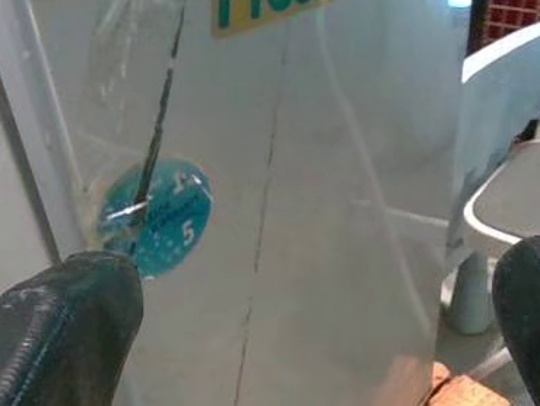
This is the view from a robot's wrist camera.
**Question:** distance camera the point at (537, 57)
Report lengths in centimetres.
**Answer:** around 91.4 centimetres

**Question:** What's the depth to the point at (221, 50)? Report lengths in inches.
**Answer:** around 12.4 inches

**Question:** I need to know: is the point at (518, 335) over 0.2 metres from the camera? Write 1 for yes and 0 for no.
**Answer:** 0

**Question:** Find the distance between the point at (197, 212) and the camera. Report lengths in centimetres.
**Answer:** around 33.4 centimetres

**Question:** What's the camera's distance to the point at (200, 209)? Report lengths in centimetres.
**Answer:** around 33.5 centimetres

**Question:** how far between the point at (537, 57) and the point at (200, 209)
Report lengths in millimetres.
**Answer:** around 765 millimetres

